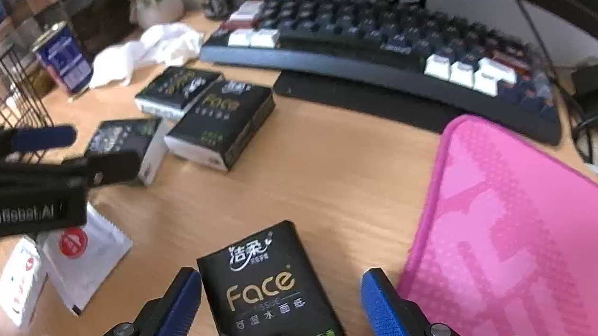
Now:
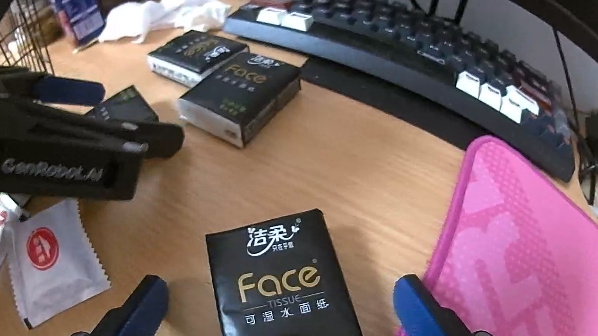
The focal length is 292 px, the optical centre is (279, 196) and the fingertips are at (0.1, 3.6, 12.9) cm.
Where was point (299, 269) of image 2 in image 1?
[275, 276]
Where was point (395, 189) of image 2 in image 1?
[374, 186]
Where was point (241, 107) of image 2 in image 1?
[219, 136]
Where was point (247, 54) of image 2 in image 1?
[221, 82]
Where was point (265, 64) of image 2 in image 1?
[237, 91]
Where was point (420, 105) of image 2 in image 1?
[393, 97]
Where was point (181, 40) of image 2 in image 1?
[162, 79]
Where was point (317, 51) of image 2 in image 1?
[287, 64]
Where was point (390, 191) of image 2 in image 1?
[369, 188]
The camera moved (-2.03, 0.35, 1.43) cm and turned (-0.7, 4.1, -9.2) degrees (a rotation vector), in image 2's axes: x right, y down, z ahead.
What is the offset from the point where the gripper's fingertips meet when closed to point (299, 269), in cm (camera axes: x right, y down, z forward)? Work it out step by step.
Match in image 1: (275, 276)
Lens distortion: small
Without the rotation = (275, 276) rotated by (0.7, -4.1, 9.2) degrees = (242, 269)
Parallax in x = 242 - 299 = -57 px
Pixels from centre = 242 - 279 = -37 px
Depth = (focal length * move right - pixels from centre * move ahead) / parallax = (292 * (-2.03) - (-37) * 1.43) / (-57) = (-592.76 - (-52.91)) / (-57) = -539.85 / (-57) = 9.5 cm
Right of the camera = (x - centre x) * depth / focal length = (299 - 279) * 9.5 / 292 = 0.7 cm
Down from the camera = (y - centre y) * depth / focal length = (269 - 196) * 9.5 / 292 = 2.4 cm
From the fingertips = (right, down, depth) - fingertips = (0.7, 2.4, 9.5) - (0.1, 3.6, 12.9) = (0.6, -1.2, -3.4) cm
Would the fingertips close on that exact spot? no
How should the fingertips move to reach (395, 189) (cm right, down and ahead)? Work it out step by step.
Match in image 1: (374, 186)
Lens distortion: too large to triangulate
Estimated depth ≈ 14.1 cm
Right of the camera ≈ 6.0 cm
Down from the camera ≈ -0.3 cm
From the fingertips = (right, down, depth) - fingertips = (6.0, -0.3, 14.1) - (0.1, 3.6, 12.9) = (5.9, -3.9, 1.2) cm
Would the fingertips close on that exact spot? no
